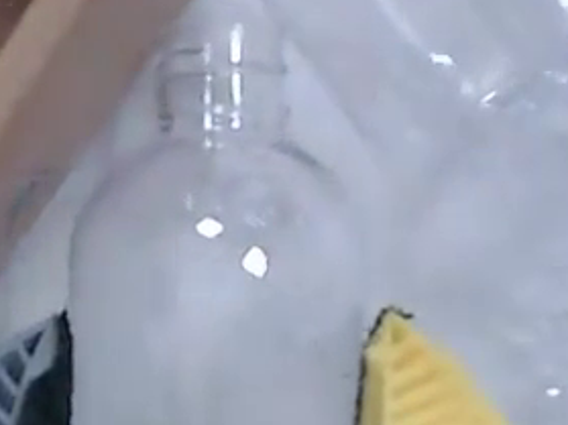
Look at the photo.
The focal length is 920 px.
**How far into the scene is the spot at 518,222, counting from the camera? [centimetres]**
15.3 centimetres

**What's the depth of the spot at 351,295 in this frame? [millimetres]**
153 millimetres

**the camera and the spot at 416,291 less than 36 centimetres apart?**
yes

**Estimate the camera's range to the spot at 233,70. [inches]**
6.0 inches

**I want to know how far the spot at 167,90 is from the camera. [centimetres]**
15.2 centimetres

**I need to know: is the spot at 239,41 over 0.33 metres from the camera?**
no

